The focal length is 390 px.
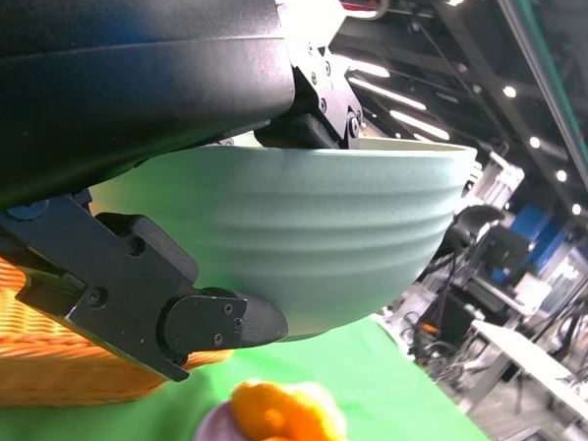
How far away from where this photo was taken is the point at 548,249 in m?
5.488

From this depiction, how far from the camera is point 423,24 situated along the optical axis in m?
4.374

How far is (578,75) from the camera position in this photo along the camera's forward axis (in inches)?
151.77

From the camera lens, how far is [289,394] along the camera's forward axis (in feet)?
1.095

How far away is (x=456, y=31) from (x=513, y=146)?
222.5cm

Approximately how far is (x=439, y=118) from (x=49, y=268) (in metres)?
6.326

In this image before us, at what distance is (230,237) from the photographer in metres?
0.139

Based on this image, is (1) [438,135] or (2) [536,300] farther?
(1) [438,135]

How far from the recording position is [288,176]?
0.131 metres

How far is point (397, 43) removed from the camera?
4908 mm

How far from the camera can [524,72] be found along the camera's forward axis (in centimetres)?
414.0

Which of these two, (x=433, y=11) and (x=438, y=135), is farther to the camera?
(x=438, y=135)

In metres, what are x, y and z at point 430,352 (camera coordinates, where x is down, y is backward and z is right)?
(1.002, -2.888, 1.032)

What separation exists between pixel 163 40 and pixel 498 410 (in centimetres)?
337.5

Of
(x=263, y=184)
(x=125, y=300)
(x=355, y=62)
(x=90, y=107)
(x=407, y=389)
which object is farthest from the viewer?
(x=355, y=62)

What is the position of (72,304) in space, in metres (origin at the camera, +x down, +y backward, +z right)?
(0.020, -0.091, -0.052)

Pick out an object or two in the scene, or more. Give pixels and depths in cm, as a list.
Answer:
- bowl [307,231]: 13.9 cm
- basket [41,352]: 23.8 cm

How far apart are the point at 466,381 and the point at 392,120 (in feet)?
13.367
